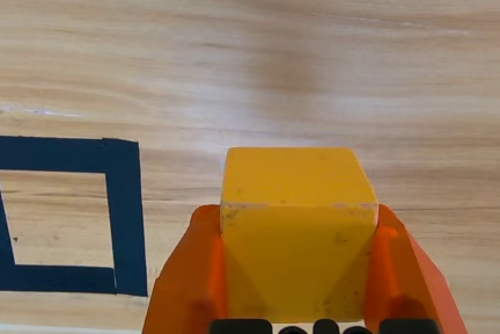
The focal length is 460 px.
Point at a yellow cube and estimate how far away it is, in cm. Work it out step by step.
Position in the image: (299, 208)
Edges: (222, 234), (372, 234)
Size in the image = 372 − 222 = 150 px
Real size ≈ 4.1 cm
Distance = focal length × real size / size in the image = 460 × 4.1 / 150 = 12.6 cm
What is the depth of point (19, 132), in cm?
24.6
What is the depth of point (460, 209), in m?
0.26
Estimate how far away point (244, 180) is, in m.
0.13
